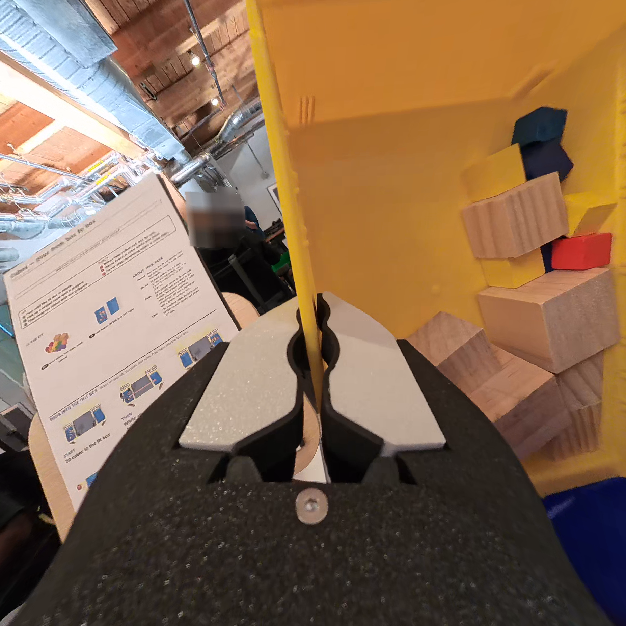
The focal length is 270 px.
Input: Tell me how far into the scene the spot at pixel (226, 64) sits, measured from the camera. Answer in feet. A rough figure will do.
Output: Around 13 feet.
Input: Which one is closer up, the single silver hex-socket screw at (311, 516) or the spot at pixel (51, 92)?
Output: The single silver hex-socket screw at (311, 516) is closest.
Input: Between the spot at pixel (152, 327) and the spot at pixel (3, 368), how much farther out is the latter, in feet? A rough figure will do.
Output: It's 14 feet farther away.
Input: Tell me the distance from the viewpoint to the spot at pixel (55, 139). Answer in feet. A rough figure will do.
Output: Close to 12 feet.
